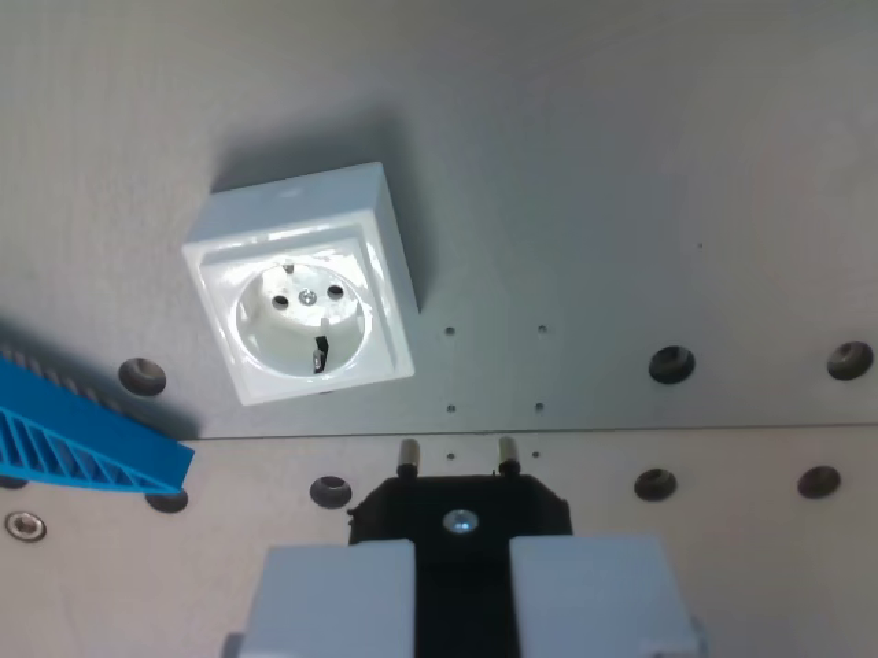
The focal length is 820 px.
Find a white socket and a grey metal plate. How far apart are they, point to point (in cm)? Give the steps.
White socket: pixel (297, 259), depth ≈ 25.4 cm
Grey metal plate: pixel (633, 177), depth ≈ 29.5 cm
Difference in the image plane ≈ 11.8 cm
Depth difference = 29.5 − 25.4 = 4.1 cm
Straight-line distance = √(difference in the image plane² + depth difference²) = √(11.8² + 4.1²) = 12.5 cm
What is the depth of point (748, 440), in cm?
35.1
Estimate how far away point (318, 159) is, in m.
0.290
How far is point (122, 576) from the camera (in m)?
0.386
